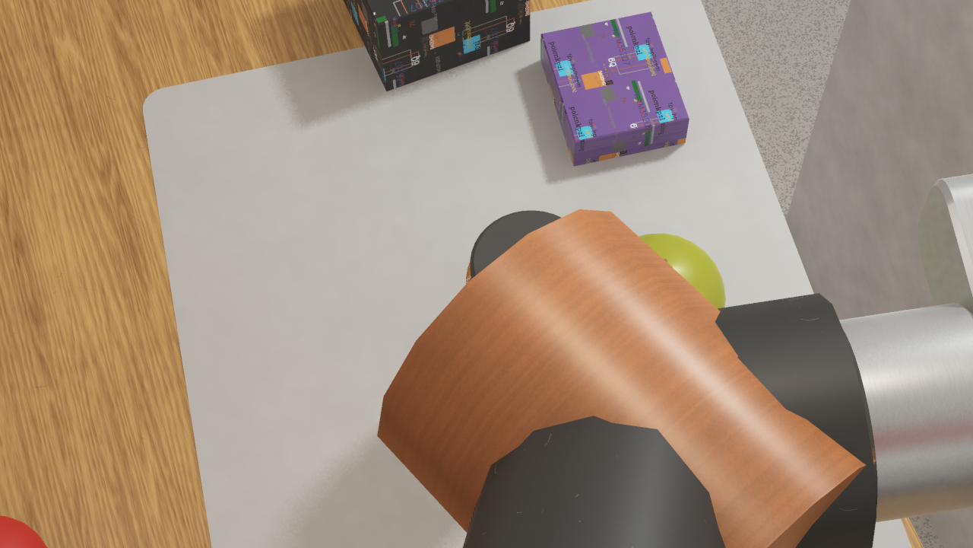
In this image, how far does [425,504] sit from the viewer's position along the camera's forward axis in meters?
0.84

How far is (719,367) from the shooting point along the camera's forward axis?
456 mm

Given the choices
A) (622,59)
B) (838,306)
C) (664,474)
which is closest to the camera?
(664,474)

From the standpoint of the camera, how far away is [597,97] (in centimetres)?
93.7

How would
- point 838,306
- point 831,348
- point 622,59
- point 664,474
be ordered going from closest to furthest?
1. point 664,474
2. point 831,348
3. point 622,59
4. point 838,306

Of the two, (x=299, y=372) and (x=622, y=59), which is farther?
(x=622, y=59)

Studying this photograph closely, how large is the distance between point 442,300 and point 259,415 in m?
0.13

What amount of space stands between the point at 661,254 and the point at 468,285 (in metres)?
0.39

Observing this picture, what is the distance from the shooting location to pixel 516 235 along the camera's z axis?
76.6cm

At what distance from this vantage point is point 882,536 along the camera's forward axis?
83.0 centimetres

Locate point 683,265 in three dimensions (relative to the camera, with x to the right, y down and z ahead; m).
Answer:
(0.108, -0.005, 0.835)

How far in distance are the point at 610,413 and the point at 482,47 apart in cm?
56.6

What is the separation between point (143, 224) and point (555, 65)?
27.1 centimetres

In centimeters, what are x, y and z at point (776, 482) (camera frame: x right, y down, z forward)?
(8.2, 5.9, 43.2)

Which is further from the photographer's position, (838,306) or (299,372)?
(838,306)

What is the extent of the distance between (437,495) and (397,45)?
0.50 meters

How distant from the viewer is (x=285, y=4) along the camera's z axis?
1012 millimetres

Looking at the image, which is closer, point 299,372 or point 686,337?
point 686,337

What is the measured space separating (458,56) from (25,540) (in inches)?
15.69

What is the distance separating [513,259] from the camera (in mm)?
468

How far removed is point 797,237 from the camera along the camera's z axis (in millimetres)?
1915

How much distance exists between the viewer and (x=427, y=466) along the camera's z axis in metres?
0.48

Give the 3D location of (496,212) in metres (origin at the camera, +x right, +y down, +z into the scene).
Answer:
(0.006, -0.037, 0.932)
